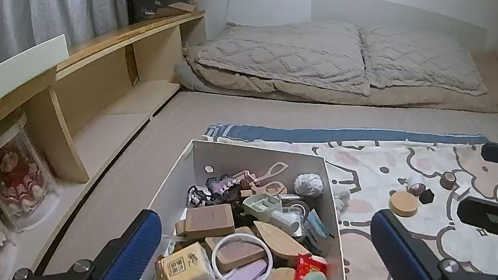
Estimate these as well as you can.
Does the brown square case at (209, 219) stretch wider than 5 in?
no
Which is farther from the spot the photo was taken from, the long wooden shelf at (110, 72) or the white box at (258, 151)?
long wooden shelf
